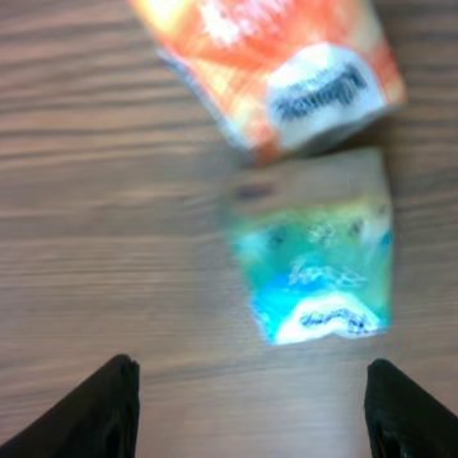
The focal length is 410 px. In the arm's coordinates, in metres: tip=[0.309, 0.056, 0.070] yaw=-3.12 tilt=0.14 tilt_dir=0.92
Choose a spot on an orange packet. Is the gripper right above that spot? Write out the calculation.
Orange packet: at (284, 62)
Spot straight below the gripper: (272, 280)
Offset right in the image ≈ 0.001 m
Offset up in the image ≈ 0.059 m
Image right, in the arm's axes = (cos(yaw), sin(yaw)) = (cos(-3.12), sin(-3.12)) = (-1.000, -0.022)
Image up, in the arm's axes = (-sin(yaw), cos(yaw)) = (0.022, -1.000)
Move = offset right × image right + offset up × image up = 0.001 × (-1.000, -0.022) + 0.059 × (0.022, -1.000) = (0.000, -0.059) m
Target = tip + move = (0.309, 0.056) + (0.000, -0.059) = (0.309, -0.003) m
Length of the move = √(0.000² + (-0.059)²) = 0.059 m
Lined up (within 0.02 m)? 0.059 ≥ 0.02, so no
